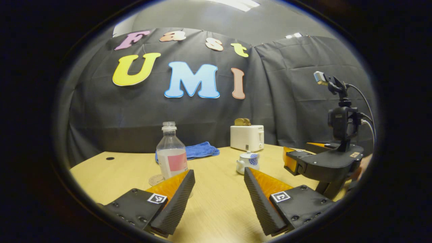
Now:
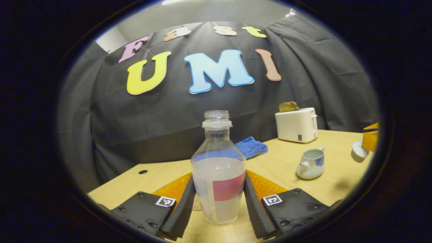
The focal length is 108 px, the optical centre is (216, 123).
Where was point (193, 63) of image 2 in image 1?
[175, 70]
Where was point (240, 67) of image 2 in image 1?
[211, 82]
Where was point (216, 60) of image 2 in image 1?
[194, 72]
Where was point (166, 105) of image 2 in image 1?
[142, 101]
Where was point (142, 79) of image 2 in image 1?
[128, 72]
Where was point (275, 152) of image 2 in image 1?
[225, 155]
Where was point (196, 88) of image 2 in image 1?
[170, 93]
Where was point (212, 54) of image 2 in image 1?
[193, 66]
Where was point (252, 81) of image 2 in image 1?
[218, 96]
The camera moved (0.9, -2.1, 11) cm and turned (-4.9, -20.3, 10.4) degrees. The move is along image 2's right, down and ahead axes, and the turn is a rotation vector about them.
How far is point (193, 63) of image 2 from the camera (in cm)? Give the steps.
Same point in image 1: (175, 70)
Lens distortion: too large to triangulate
Depth by eye ~ 54.2 cm
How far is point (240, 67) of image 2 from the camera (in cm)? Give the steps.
Same point in image 1: (211, 82)
Lens distortion: too large to triangulate
Depth by eye ~ 56.5 cm
